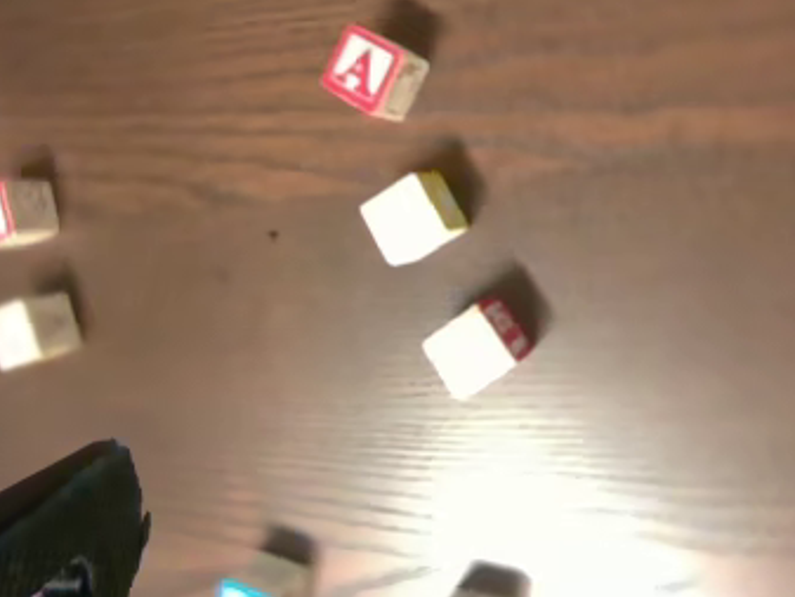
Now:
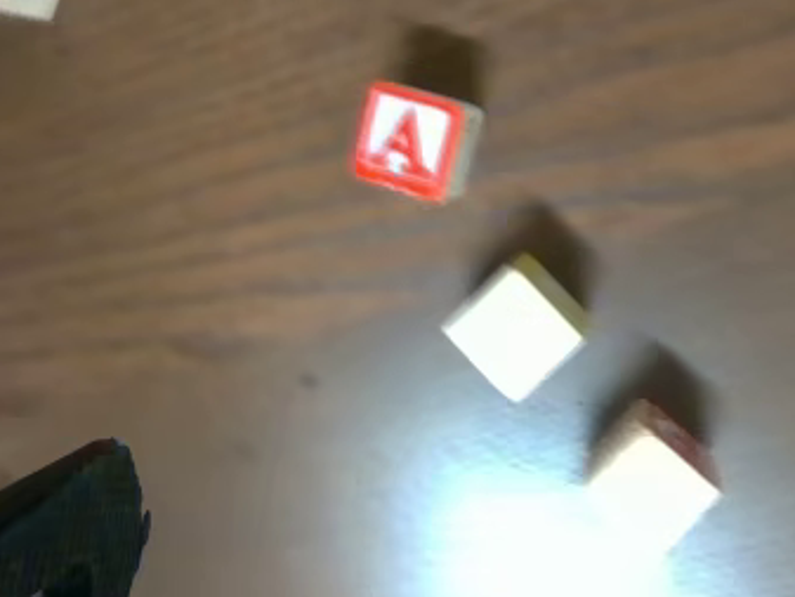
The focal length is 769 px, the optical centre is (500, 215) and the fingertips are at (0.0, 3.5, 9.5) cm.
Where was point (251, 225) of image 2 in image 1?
[262, 113]
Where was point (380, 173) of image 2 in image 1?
[340, 88]
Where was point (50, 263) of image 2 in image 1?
[127, 113]
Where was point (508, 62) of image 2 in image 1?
[455, 33]
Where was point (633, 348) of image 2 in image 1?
[496, 257]
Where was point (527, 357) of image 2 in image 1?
[412, 242]
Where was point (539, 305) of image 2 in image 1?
[425, 205]
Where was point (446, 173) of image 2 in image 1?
[382, 97]
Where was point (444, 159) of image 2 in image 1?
[383, 86]
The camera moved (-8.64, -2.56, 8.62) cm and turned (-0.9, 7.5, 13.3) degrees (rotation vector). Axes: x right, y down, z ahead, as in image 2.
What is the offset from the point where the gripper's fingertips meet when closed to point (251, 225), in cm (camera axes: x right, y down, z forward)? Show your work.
Match in image 1: (262, 113)
Lens distortion: small
With the camera's turn undone = (262, 113) rotated by (0.9, -7.5, -13.3) degrees = (127, 168)
Disparity in x = 127 - 251 = -124 px
Pixels from centre = 127 - 500 = -373 px
Depth = (focal length · move right - pixels from centre · move ahead) / disparity = (769 · (-8.64) - (-373) · 8.62) / (-124) = (-6644.16 - (-3215.26)) / (-124) = -3428.9 / (-124) = 27.7 cm
Right of the camera = (x - centre x) · depth / focal length = (251 - 500) · 27.7 / 769 = -9.0 cm
Down from the camera = (y - centre y) · depth / focal length = (225 - 215) · 27.7 / 769 = 0.4 cm
Offset = (right, down, depth) - fingertips = (-9.0, 0.4, 27.7) - (0.0, 3.5, 9.5) = (-9.0, -3.1, 18.2) cm
Between the fingers? no
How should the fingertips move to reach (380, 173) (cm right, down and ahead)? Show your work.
Match in image 1: (340, 88)
Lens distortion: small
With the camera's turn undone = (340, 88) rotated by (0.9, -7.5, -13.3) degrees = (204, 124)
Disparity in x = 204 - 380 = -176 px
Pixels from centre = 204 - 500 = -296 px
Depth = (focal length · move right - pixels from centre · move ahead) / disparity = (769 · (-8.64) - (-296) · 8.62) / (-176) = (-6644.16 - (-2551.52)) / (-176) = -4092.64 / (-176) = 23.3 cm
Right of the camera = (x - centre x) · depth / focal length = (380 - 500) · 23.3 / 769 = -3.6 cm
Down from the camera = (y - centre y) · depth / focal length = (173 - 215) · 23.3 / 769 = -1.3 cm
Offset = (right, down, depth) - fingertips = (-3.6, -1.3, 23.3) - (0.0, 3.5, 9.5) = (-3.6, -4.8, 13.8) cm
Between the fingers? no
